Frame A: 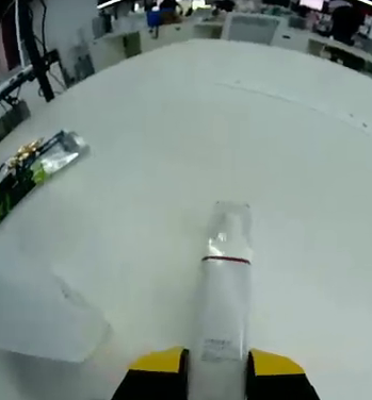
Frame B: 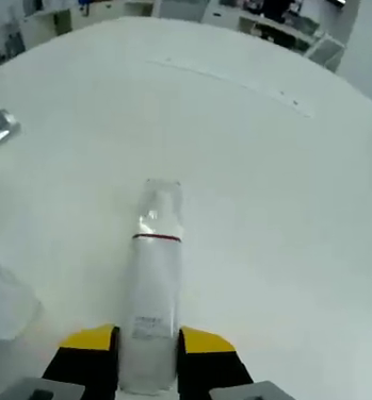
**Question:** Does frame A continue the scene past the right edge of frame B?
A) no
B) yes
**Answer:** A

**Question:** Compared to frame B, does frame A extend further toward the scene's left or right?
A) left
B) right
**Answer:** A

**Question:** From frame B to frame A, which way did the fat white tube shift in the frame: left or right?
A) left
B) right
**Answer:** B

